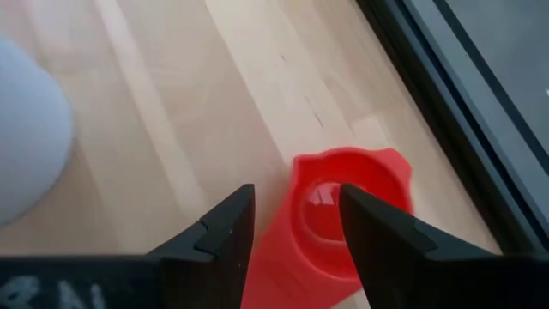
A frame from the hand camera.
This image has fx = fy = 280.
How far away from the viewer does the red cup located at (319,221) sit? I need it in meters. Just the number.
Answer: 0.141
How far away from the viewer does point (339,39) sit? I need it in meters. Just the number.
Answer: 0.185
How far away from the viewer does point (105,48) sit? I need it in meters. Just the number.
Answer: 0.156
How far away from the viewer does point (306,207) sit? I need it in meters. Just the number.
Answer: 0.141
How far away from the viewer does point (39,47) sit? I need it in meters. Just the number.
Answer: 0.149
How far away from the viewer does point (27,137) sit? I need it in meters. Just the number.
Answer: 0.119
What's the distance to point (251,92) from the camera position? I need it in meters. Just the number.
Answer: 0.165
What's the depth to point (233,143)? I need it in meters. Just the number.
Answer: 0.156
